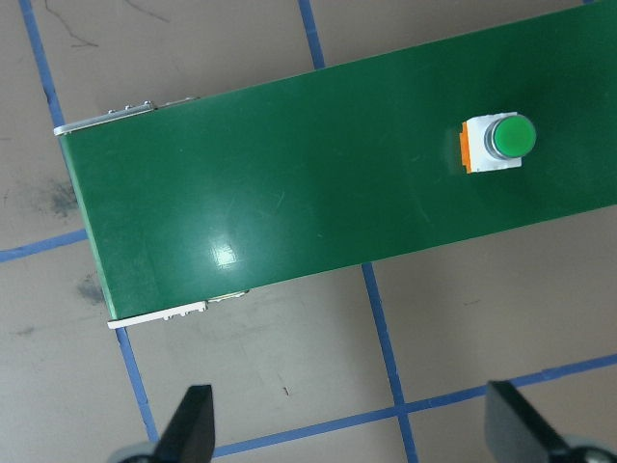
Operator: Identify the one closer to the camera: the button at (498, 144) or the spot at (562, 305). Reply in plain English.
Robot: Comparing the button at (498, 144) with the spot at (562, 305), the nearer to the camera is the button at (498, 144).
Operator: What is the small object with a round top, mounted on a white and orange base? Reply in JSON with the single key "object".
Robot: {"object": "push button"}
Operator: How much distance separates the camera from the spot at (68, 236)? Use mm. Reply in plain English.
Robot: Seen from the camera, the spot at (68, 236) lies at a depth of 417mm.
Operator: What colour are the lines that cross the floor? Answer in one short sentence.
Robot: The lines on the floor are blue.
Operator: Distance of the spot at (124, 379) from the lens? Use mm. Reply in plain English.
Robot: Looking through the camera, the spot at (124, 379) is about 430mm away.
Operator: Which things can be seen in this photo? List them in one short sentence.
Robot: The photo shows a long green board with metal fittings at one end, a button on a small base, a floor marked with lines, and dark gripper fingers at the bottom edge.
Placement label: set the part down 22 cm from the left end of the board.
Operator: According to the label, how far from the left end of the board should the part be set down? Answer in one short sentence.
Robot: The part should be set down 22 cm from the left end of the board.
